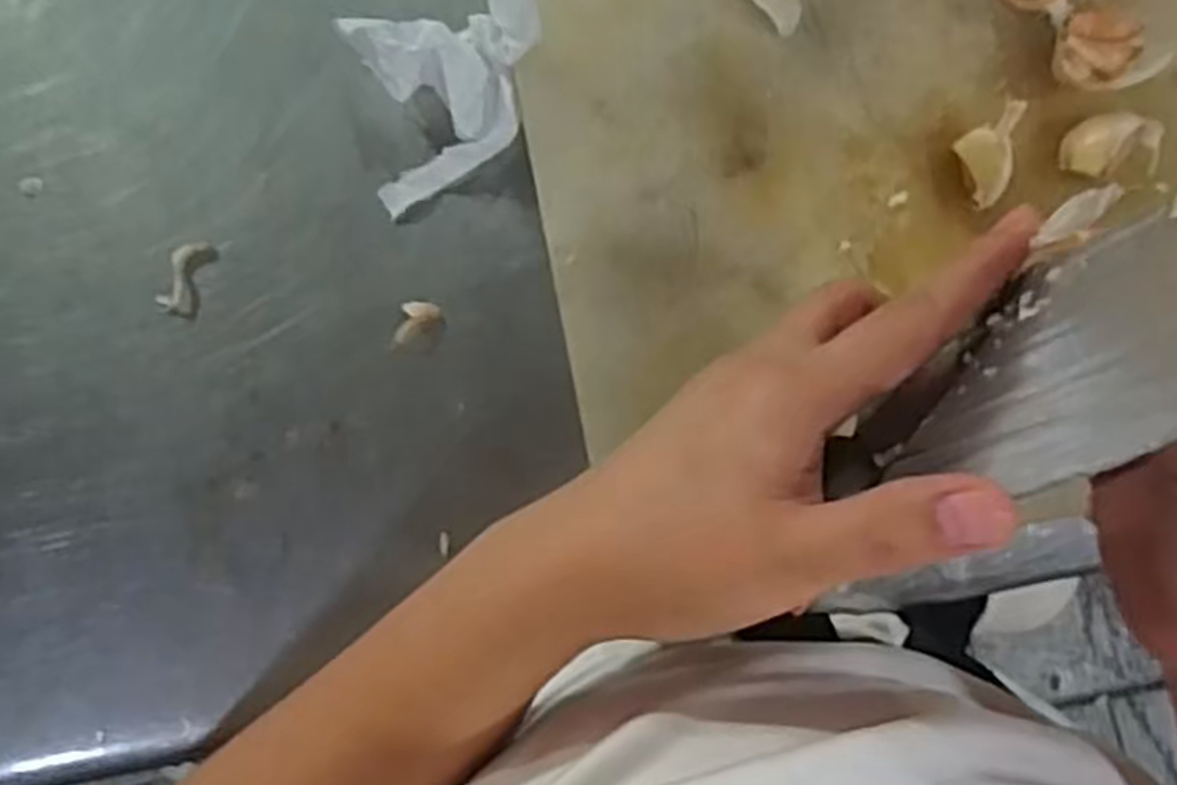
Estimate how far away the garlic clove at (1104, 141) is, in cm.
37.6
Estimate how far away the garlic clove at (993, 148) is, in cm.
37.8
